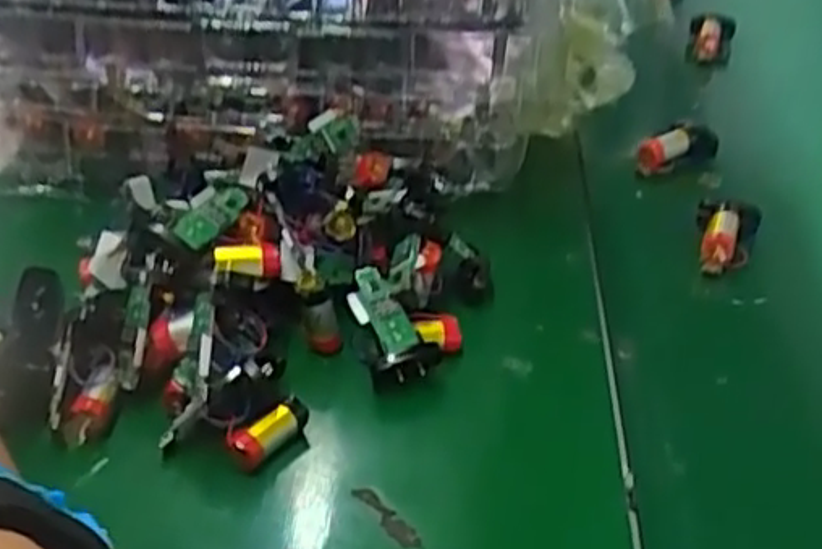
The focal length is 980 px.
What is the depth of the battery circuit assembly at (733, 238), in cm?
52.5
